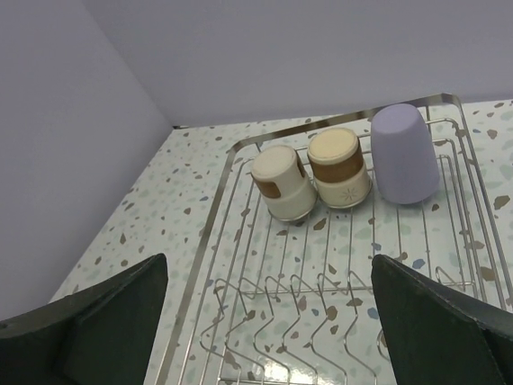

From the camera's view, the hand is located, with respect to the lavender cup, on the left.
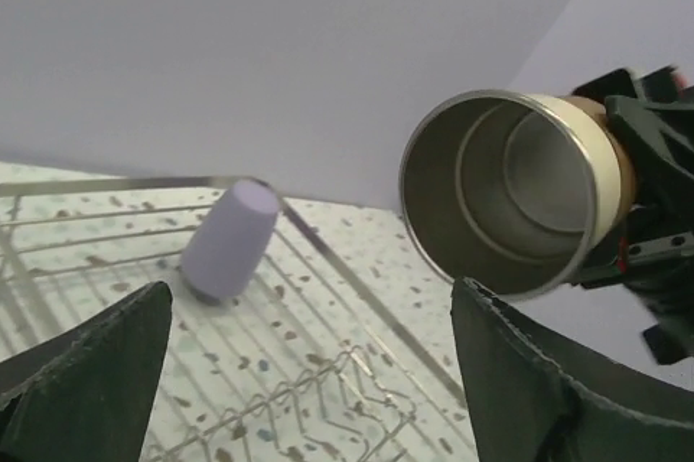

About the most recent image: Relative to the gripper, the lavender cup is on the left.
